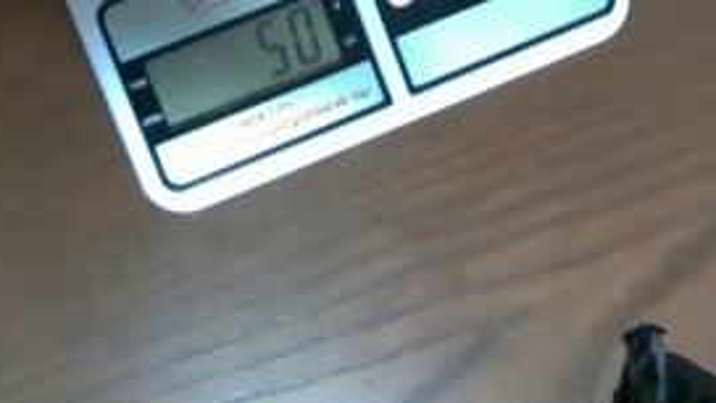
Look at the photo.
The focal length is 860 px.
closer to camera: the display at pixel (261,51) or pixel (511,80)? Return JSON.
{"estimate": "display at pixel (261,51)"}

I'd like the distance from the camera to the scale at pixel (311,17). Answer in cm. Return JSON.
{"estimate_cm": 23.6}

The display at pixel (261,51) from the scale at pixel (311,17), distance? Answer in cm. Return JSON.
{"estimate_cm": 1.7}

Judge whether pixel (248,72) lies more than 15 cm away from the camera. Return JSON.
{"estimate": true}

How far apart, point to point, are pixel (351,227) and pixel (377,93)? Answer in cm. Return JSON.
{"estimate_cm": 4.3}

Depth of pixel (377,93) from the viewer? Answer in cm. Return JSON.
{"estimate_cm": 24.3}

